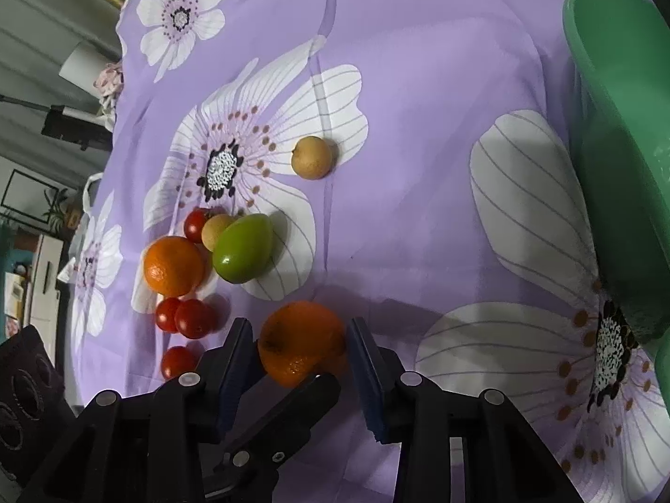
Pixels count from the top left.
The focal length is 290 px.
Prompt: Would you mind estimating how wide the green fruit at <242, 251> is? Answer in a sentence.
Response: I'd put it at 1.3 inches.

Prompt: What depth does the camera see the green fruit at <242, 251> at? Tell me briefly.
Response: About 6.4 inches.

Prompt: How wide does the hand have to open to take the yellow-green fruit at <312, 154>? Tell me briefly.
Response: 1.0 inches, roughly.

